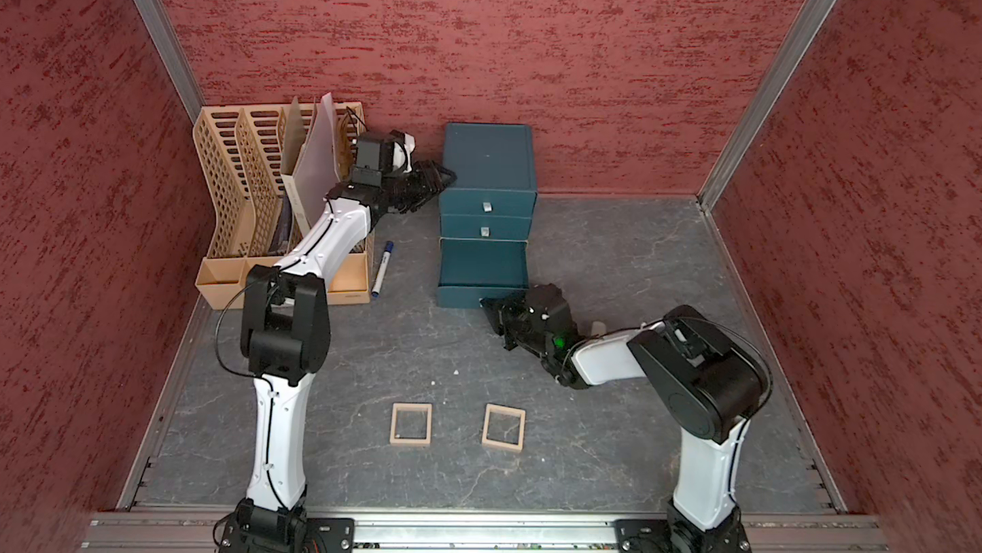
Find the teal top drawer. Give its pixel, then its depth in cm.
(516, 203), 96.2 cm
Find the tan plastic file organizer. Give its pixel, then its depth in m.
(240, 147), 0.991 m
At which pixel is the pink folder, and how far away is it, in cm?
(319, 164), 94.5 cm
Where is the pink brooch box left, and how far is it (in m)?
(410, 423), 0.880 m
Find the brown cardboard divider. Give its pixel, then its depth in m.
(291, 118), 0.995 m
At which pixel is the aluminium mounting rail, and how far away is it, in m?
(393, 549), 0.768 m
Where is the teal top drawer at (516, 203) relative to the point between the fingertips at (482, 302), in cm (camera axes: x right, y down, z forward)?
6.4, -19.6, -1.9
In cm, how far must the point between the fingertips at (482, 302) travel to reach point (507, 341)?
10.5
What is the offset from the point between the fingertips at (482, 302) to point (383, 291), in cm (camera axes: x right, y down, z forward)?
-20.7, -1.5, 6.7
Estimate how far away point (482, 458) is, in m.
0.841
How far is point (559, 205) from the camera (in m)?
1.227
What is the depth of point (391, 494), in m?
0.804
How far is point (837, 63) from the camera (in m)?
0.864
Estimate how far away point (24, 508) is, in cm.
65.4
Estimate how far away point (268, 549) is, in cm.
68.7
